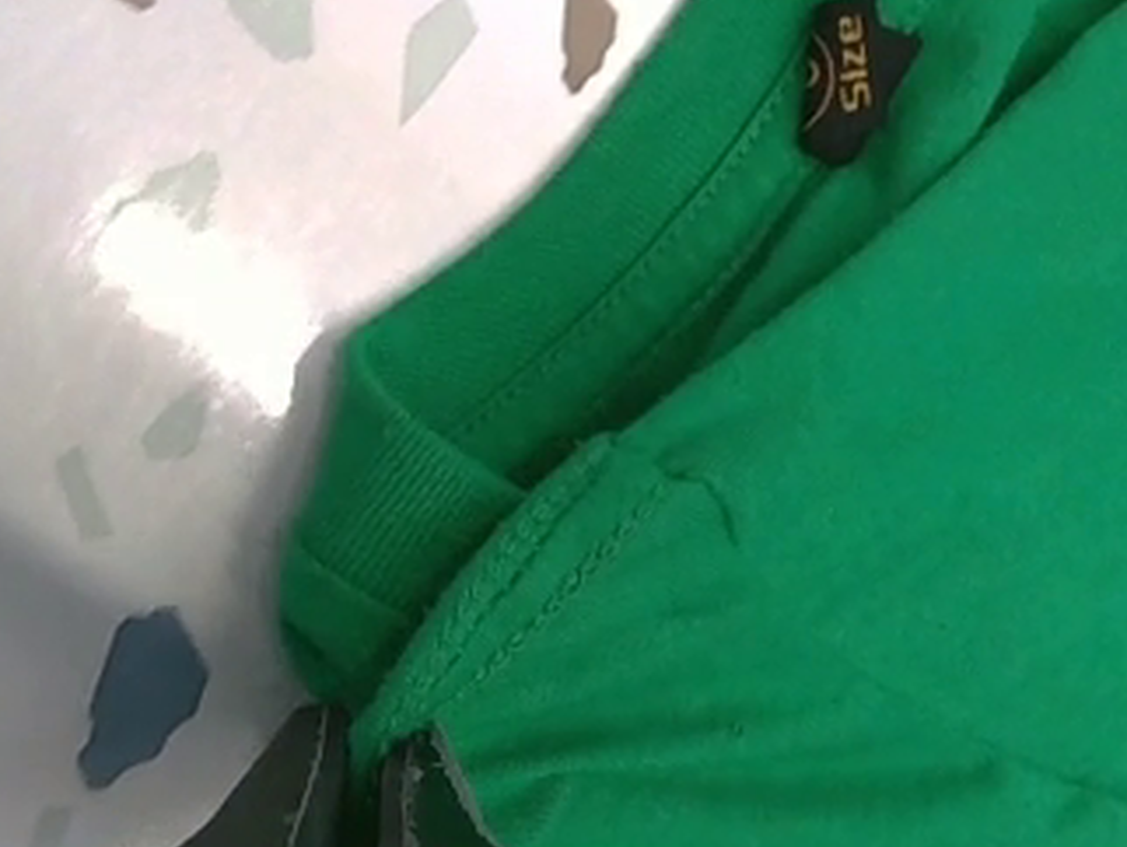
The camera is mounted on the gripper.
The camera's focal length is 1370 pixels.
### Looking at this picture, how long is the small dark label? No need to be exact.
2 cm

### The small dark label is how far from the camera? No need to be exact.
16 cm

